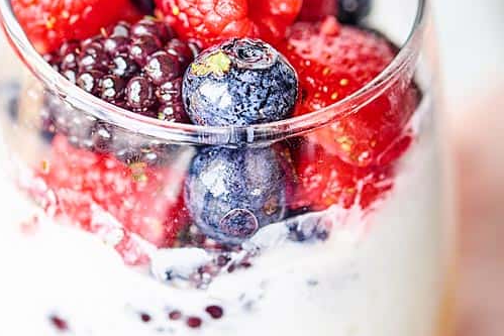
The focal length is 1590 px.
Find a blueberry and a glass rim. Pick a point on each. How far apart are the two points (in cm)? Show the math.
Blueberry: pixel (239, 85), depth ≈ 24.1 cm
Glass rim: pixel (198, 130), depth ≈ 24.2 cm
Difference across the image ≈ 0.9 cm
Depth difference = 24.2 − 24.1 = 0.1 cm
Distance = √(difference across the image² + depth difference²) = √(0.9² + 0.1²) = 0.9 cm
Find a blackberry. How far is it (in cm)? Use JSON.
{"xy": [121, 84], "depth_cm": 25.0}
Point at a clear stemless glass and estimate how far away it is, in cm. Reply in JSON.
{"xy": [181, 306], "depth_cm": 25.8}
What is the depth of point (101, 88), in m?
0.250
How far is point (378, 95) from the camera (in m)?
0.253
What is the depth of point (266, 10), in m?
0.264
